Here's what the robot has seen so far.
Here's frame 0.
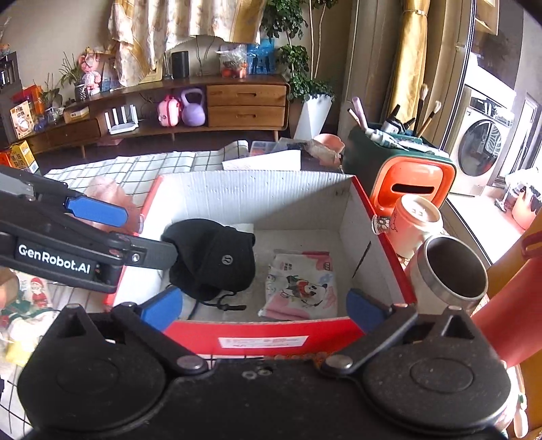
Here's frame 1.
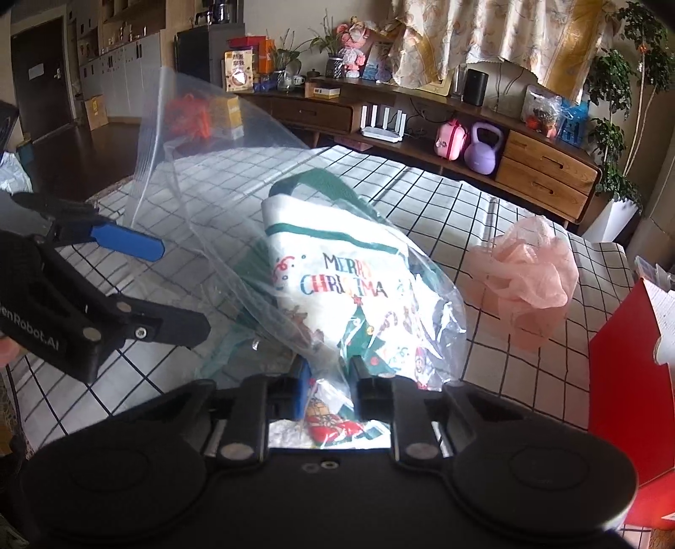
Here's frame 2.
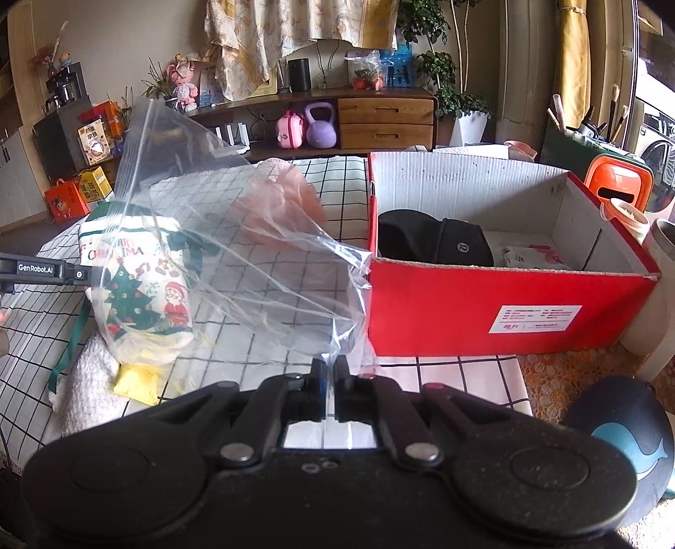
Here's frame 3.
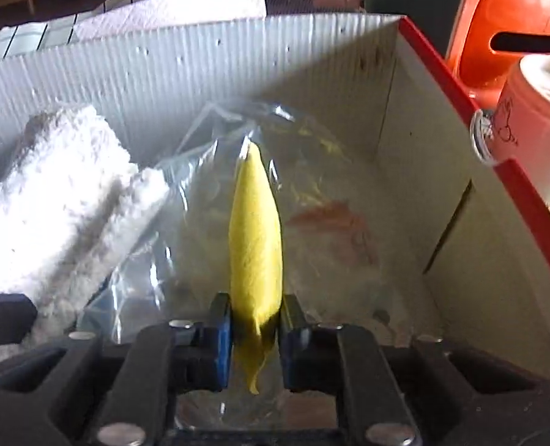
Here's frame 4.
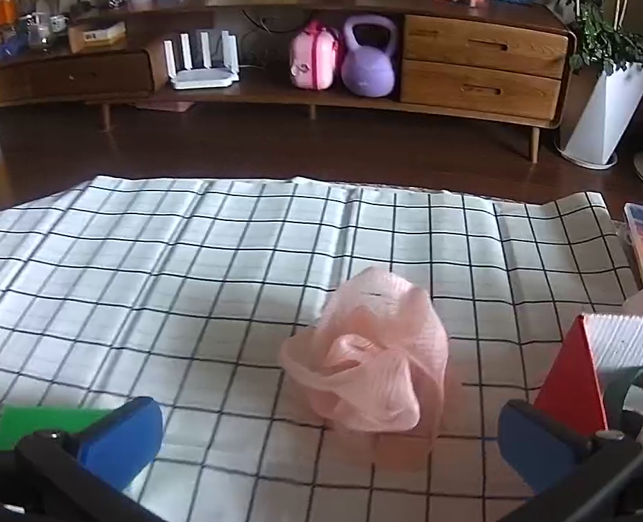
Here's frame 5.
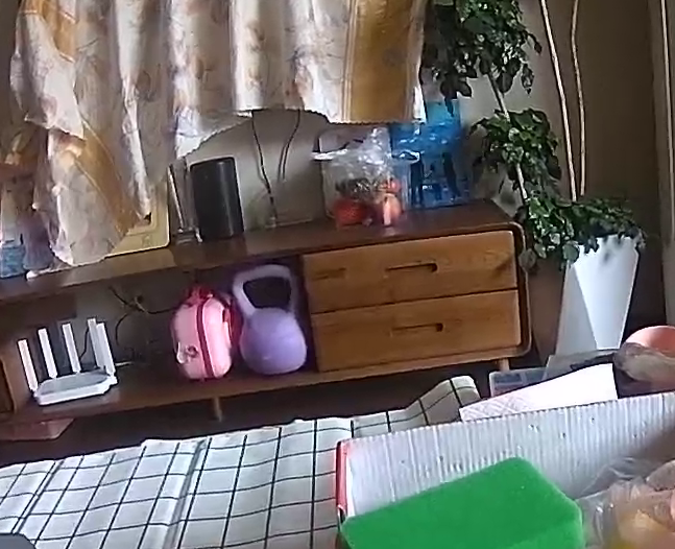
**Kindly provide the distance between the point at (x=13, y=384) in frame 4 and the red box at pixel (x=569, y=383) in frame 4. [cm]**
Roughly 41.3 cm.

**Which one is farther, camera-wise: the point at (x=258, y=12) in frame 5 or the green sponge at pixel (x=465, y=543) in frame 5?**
The point at (x=258, y=12) in frame 5.

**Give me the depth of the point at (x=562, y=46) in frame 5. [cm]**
Roughly 179.2 cm.

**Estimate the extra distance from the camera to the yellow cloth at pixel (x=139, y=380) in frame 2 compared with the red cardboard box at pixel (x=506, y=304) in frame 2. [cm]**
Roughly 3.5 cm.

